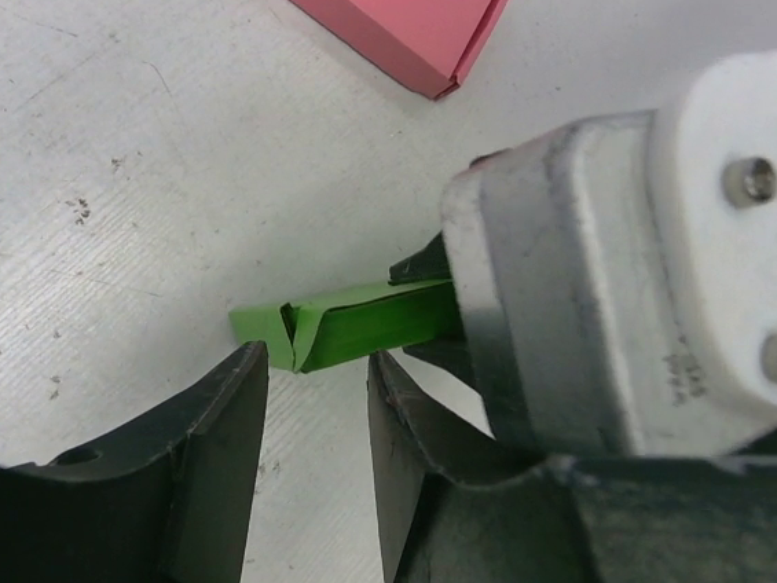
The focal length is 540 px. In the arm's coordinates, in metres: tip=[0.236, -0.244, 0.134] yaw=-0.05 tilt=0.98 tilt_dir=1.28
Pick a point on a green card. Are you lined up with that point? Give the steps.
Green card: pixel (311, 334)
Where the gripper would land, going straight down: (315, 358)
Offset right in the picture ≈ 0.006 m
Offset up in the picture ≈ 0.006 m
Picture right, in the arm's axes = (cos(yaw), sin(yaw)) = (cos(-0.05), sin(-0.05)) = (0.999, -0.050)
Picture up, in the arm's axes = (-sin(yaw), cos(yaw)) = (0.050, 0.999)
Move = offset right × picture right + offset up × picture up = 0.006 × (0.999, -0.050) + 0.006 × (0.050, 0.999) = (0.006, 0.006) m
New position = tip + move = (0.236, -0.244) + (0.006, 0.006) = (0.242, -0.238) m
Distance to move = √(0.006² + 0.006²) = 0.008 m
Lined up (within 0.02 m)? 0.008 < 0.02, so yes
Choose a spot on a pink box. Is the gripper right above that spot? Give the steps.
Pink box: pixel (421, 18)
Where the gripper would land, going straight down: (315, 358)
Offset right in the picture ≈ 0.082 m
Offset up in the picture ≈ 0.164 m
Picture right, in the arm's axes = (cos(yaw), sin(yaw)) = (cos(-0.05), sin(-0.05)) = (0.999, -0.050)
Picture up, in the arm's axes = (-sin(yaw), cos(yaw)) = (0.050, 0.999)
Move = offset right × picture right + offset up × picture up = 0.082 × (0.999, -0.050) + 0.164 × (0.050, 0.999) = (0.090, 0.160) m
New position = tip + move = (0.236, -0.244) + (0.090, 0.160) = (0.326, -0.084) m
Distance to move = √(0.090² + 0.160²) = 0.184 m
Lined up (within 0.02 m)? 0.184 ≥ 0.02, so no
